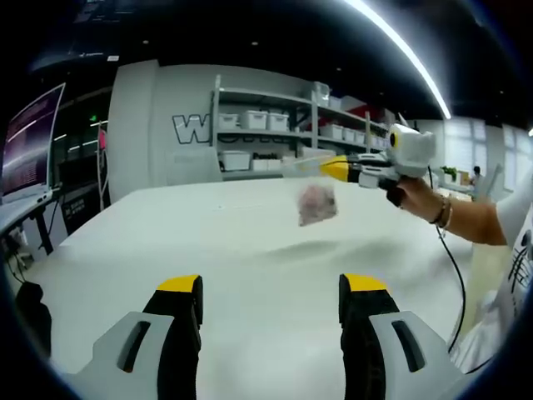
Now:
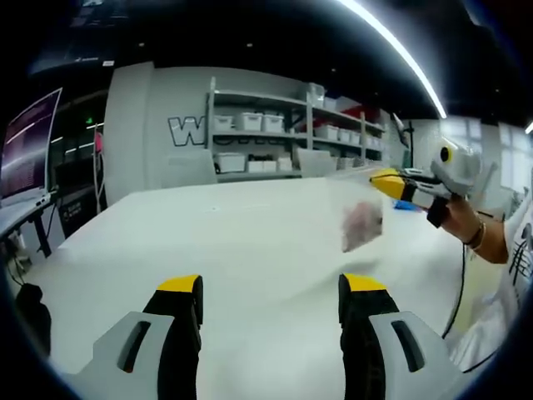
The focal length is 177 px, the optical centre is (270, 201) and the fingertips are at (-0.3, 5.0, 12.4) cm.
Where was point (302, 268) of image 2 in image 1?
[307, 269]
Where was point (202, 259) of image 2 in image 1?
[204, 258]
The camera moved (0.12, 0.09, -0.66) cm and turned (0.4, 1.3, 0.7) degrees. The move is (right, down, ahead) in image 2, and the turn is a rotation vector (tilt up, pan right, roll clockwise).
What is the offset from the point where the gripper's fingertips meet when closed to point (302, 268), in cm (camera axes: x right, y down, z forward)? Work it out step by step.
Same point in image 1: (307, 269)
Lens distortion: small
Corrected for the turn = (307, 269) rotated by (-0.4, -1.3, -0.7) degrees = (304, 270)
Parallax in x = 304 - 302 = 2 px, too small to triangulate
Depth by eye ≈ 28.1 cm
Right of the camera ≈ 5.4 cm
Down from the camera ≈ 11.3 cm
From the fingertips = (right, down, depth) - fingertips = (5.4, 11.3, 28.1) - (-0.3, 5.0, 12.4) = (5.7, 6.3, 15.7) cm
Between the fingers? no
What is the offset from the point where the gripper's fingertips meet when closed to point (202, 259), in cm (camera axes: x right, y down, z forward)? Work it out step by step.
Same point in image 1: (204, 258)
Lens distortion: small
Corrected for the turn = (204, 258) rotated by (-0.4, -1.3, -0.7) degrees = (200, 261)
Parallax in x = 200 - 202 = -2 px, too small to triangulate
Depth by eye ≈ 30.1 cm
Right of the camera ≈ -12.6 cm
Down from the camera ≈ 10.8 cm
From the fingertips = (right, down, depth) - fingertips = (-12.6, 10.8, 30.1) - (-0.3, 5.0, 12.4) = (-12.3, 5.8, 17.7) cm
Between the fingers? no
